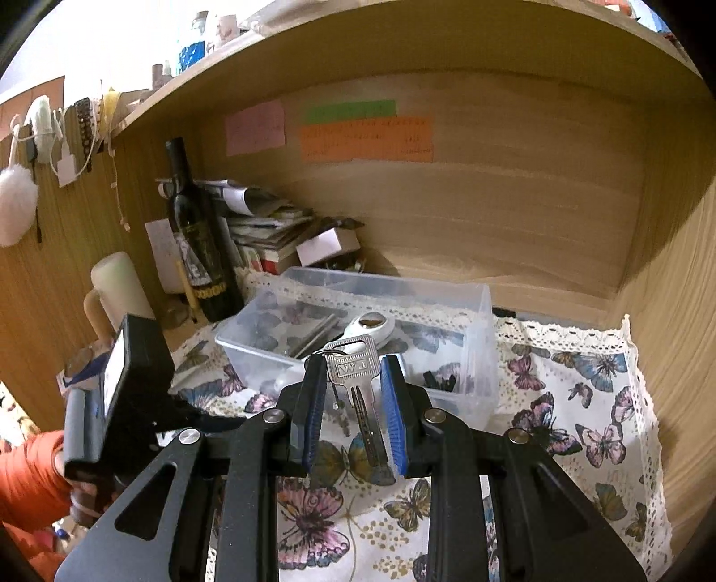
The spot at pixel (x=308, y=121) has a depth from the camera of 36.6 centimetres.
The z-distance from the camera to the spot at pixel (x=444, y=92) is 26.8 centimetres.
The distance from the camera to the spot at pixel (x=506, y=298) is 37.9 centimetres.
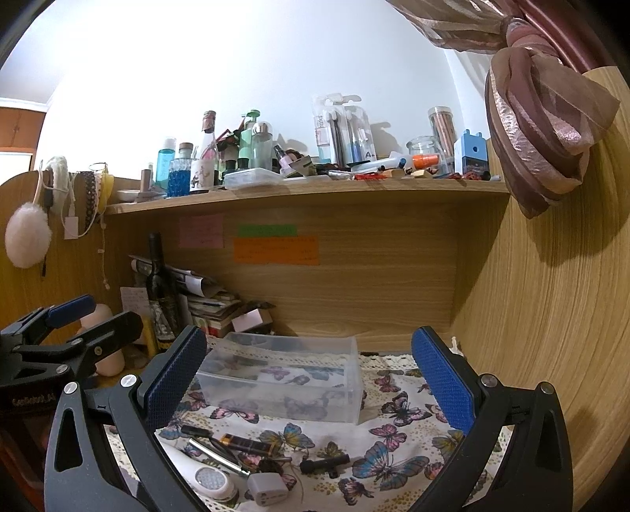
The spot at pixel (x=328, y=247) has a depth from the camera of 53.2 centimetres.
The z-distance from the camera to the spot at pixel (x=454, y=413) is 6.2 centimetres.
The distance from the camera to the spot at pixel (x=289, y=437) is 28.1 centimetres.
